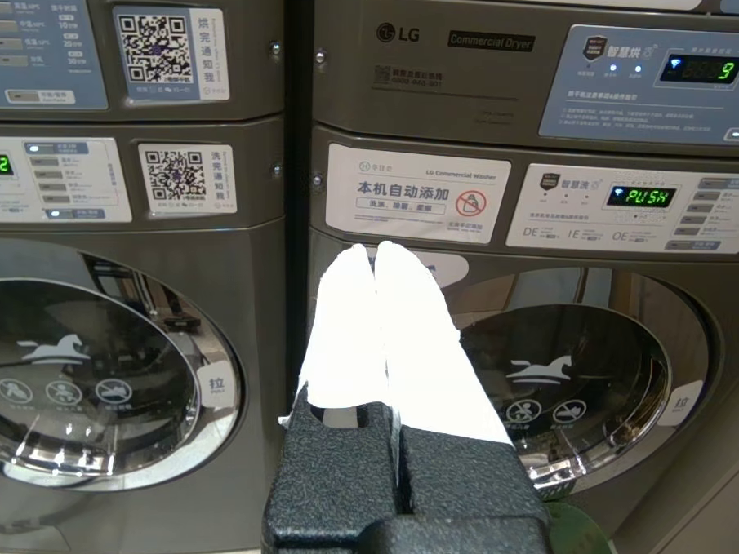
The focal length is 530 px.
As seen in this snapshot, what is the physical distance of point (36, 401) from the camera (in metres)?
0.787

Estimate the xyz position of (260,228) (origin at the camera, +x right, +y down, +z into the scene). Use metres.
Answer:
(-0.135, -0.059, 0.641)

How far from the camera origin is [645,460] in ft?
3.133

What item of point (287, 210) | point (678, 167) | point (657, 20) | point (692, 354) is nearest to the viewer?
point (657, 20)

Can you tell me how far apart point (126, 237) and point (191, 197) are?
98 mm

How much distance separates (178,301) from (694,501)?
1049mm

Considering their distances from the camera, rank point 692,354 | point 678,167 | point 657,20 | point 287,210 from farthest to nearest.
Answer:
point 692,354
point 287,210
point 678,167
point 657,20

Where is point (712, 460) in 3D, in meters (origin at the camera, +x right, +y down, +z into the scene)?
(0.613, 0.330, 0.999)

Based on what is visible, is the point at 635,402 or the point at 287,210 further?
the point at 635,402

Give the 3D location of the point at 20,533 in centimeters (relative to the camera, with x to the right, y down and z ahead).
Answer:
(-69.9, 51.4, 100.3)

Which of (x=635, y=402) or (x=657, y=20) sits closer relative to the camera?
(x=657, y=20)

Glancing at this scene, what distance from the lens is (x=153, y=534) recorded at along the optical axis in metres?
1.038

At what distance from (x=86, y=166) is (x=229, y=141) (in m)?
0.155

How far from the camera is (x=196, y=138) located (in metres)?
0.550

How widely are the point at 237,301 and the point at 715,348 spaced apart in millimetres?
679

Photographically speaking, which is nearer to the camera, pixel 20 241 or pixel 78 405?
pixel 20 241

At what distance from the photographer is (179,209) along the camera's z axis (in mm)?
599

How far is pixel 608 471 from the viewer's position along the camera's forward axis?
0.943m

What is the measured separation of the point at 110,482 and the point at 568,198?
86.3 centimetres

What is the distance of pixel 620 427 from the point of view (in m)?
0.899

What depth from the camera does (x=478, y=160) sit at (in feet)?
1.829

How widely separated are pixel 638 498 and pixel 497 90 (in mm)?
896

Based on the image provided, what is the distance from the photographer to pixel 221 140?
21.92 inches
